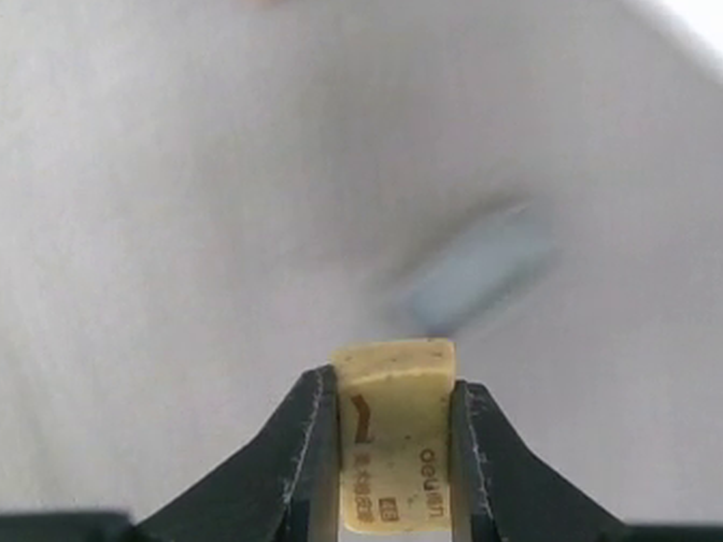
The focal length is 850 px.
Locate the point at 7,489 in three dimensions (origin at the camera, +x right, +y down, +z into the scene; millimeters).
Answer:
(-95, 59, 232)

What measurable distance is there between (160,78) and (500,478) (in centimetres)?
14.3

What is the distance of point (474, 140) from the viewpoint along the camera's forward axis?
216 millimetres

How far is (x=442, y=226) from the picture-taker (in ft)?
0.728

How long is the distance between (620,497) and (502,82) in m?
0.135

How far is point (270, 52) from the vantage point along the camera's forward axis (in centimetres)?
20.3

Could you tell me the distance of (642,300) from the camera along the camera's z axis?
236 millimetres

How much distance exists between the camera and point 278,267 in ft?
0.724

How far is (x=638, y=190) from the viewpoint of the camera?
0.739 feet

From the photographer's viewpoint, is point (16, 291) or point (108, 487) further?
point (108, 487)

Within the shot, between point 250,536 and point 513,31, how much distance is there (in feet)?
0.534

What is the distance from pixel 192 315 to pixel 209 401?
25 mm

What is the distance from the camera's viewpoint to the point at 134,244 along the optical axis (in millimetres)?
214

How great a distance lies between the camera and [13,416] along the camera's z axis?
22.5 cm

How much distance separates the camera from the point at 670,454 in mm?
255

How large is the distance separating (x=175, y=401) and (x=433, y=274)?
0.077 metres

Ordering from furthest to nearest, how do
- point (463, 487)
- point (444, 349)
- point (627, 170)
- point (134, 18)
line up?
point (627, 170)
point (134, 18)
point (444, 349)
point (463, 487)

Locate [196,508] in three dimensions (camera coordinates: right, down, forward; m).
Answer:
(-0.016, 0.024, 0.085)

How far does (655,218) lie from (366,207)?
8.0 cm

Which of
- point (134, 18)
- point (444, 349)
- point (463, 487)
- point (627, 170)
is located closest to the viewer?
point (463, 487)

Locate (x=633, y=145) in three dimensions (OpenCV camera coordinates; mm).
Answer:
(73, -34, 221)

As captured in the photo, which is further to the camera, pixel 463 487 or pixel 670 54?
pixel 670 54
